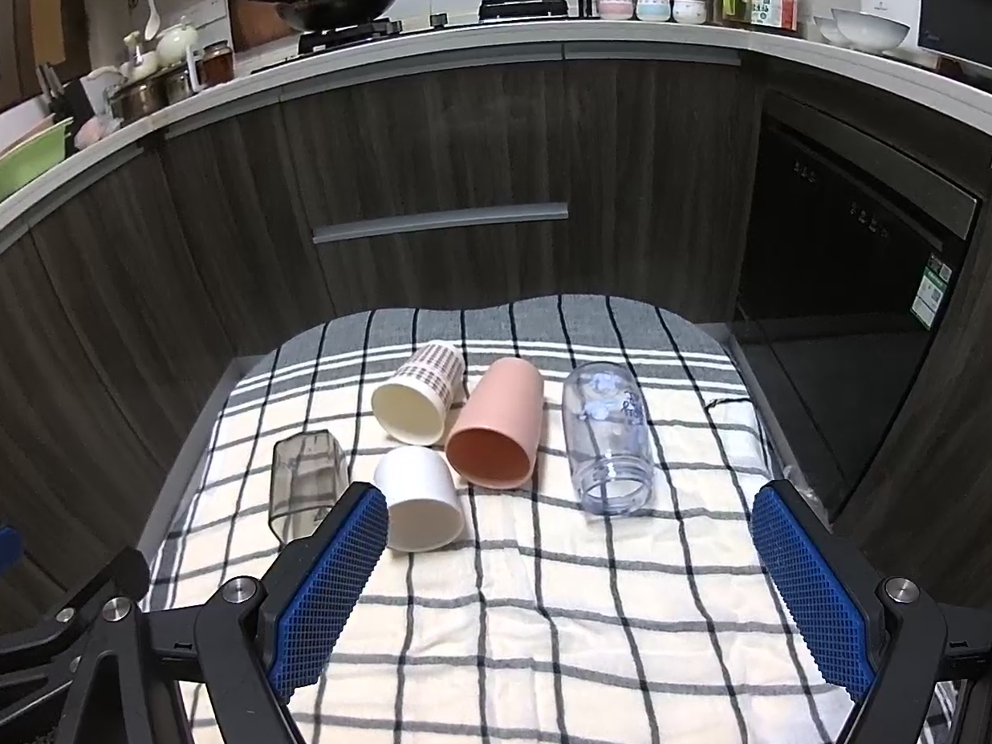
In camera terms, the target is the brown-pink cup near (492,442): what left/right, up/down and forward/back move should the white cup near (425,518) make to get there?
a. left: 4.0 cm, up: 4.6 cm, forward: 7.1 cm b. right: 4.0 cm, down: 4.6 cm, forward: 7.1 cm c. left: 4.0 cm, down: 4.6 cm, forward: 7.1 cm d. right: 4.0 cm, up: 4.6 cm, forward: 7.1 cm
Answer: d. right: 4.0 cm, up: 4.6 cm, forward: 7.1 cm
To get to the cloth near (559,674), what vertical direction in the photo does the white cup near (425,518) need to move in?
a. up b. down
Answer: b. down
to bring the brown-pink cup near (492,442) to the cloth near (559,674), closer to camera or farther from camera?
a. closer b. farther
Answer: a. closer
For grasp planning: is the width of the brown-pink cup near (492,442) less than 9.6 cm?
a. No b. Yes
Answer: b. Yes
